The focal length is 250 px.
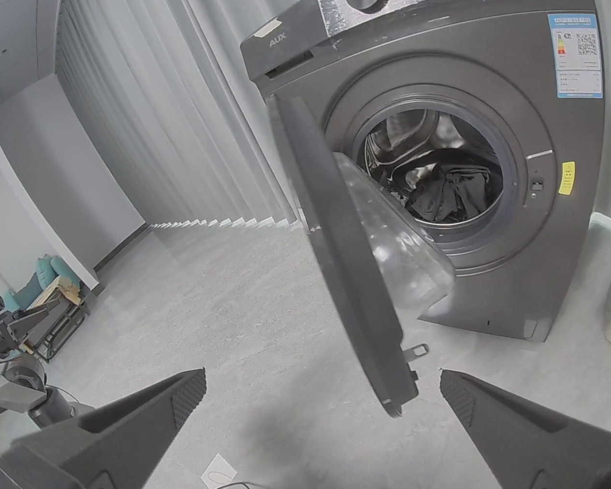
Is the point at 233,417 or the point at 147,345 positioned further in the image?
the point at 147,345

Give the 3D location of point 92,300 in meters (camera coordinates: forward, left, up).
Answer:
(2.247, 2.330, -0.607)

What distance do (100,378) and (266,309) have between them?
1.162 m

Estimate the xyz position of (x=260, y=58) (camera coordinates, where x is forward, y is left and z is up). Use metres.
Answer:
(0.421, 0.090, 0.361)

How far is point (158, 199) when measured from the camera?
2664 mm

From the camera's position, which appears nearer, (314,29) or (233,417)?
(314,29)

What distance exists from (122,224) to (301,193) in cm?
431.4

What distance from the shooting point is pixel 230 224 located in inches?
82.59

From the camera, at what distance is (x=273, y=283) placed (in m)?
1.184

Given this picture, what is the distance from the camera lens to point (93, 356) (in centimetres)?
136.3

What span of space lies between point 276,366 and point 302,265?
51.2 cm

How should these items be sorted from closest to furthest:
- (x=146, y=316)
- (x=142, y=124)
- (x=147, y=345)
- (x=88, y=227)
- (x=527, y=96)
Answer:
(x=527, y=96), (x=147, y=345), (x=146, y=316), (x=142, y=124), (x=88, y=227)

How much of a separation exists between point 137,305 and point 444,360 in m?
1.946

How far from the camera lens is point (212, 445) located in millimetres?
641

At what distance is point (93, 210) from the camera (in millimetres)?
3041

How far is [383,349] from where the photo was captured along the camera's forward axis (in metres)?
0.160

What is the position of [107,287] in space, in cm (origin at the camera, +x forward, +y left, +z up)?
(235.0, 218.8, -46.9)

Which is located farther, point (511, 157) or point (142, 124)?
point (142, 124)

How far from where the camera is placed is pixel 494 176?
0.487 m

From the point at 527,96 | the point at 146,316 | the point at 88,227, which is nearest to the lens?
the point at 527,96

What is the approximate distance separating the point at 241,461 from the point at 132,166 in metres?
3.039

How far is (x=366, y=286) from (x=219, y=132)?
4.982ft

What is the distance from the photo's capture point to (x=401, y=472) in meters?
0.419
